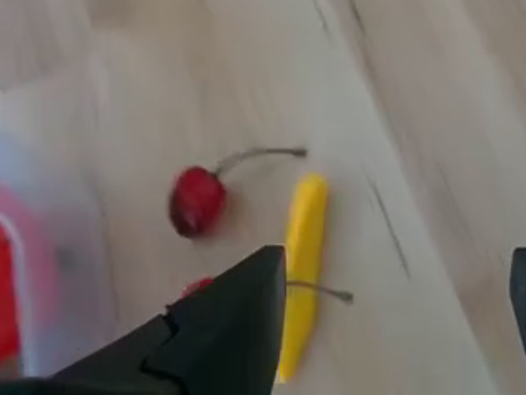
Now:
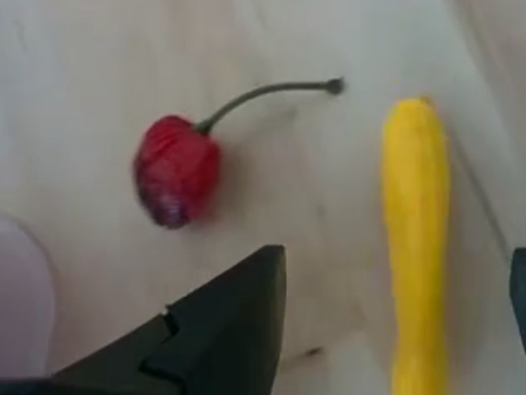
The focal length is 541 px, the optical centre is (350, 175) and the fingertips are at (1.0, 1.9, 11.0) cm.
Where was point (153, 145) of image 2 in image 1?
[184, 183]
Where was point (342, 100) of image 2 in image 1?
[303, 161]
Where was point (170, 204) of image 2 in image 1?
[191, 220]
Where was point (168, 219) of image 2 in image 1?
[188, 230]
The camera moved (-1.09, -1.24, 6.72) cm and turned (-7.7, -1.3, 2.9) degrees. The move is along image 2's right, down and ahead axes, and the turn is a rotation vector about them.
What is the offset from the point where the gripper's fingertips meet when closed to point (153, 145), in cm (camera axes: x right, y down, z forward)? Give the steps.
Match in image 1: (184, 183)
Lens distortion: small
Without the rotation = (184, 183) rotated by (7.7, 1.3, -2.9) degrees = (195, 118)
Parallax in x = 195 - 153 = 42 px
Pixels from centre = 195 - 350 = -155 px
Depth = (focal length * move right - pixels from centre * move ahead) / parallax = (541 * (-1.09) - (-155) * 6.72) / 42 = (-589.69 - (-1041.6)) / 42 = 451.91 / 42 = 10.8 cm
Right of the camera = (x - centre x) * depth / focal length = (153 - 350) * 10.8 / 541 = -3.9 cm
Down from the camera = (y - centre y) * depth / focal length = (145 - 175) * 10.8 / 541 = -0.6 cm
From the fingertips = (right, down, depth) - fingertips = (-3.9, -0.6, 10.8) - (1.0, 1.9, 11.0) = (-4.9, -2.5, -0.2) cm
Between the fingers? no
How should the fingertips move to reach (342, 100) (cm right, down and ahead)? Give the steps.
Match in image 1: (303, 161)
Lens distortion: small
Without the rotation = (303, 161) rotated by (7.7, 1.3, -2.9) degrees = (312, 90)
Parallax in x = 312 - 342 = -30 px
Pixels from centre = 312 - 350 = -38 px
Depth = (focal length * move right - pixels from centre * move ahead) / parallax = (541 * (-1.09) - (-38) * 6.72) / (-30) = (-589.69 - (-255.36)) / (-30) = -334.33 / (-30) = 11.1 cm
Right of the camera = (x - centre x) * depth / focal length = (342 - 350) * 11.1 / 541 = -0.2 cm
Down from the camera = (y - centre y) * depth / focal length = (100 - 175) * 11.1 / 541 = -1.5 cm
From the fingertips = (right, down, depth) - fingertips = (-0.2, -1.5, 11.1) - (1.0, 1.9, 11.0) = (-1.2, -3.4, 0.1) cm
Between the fingers? no
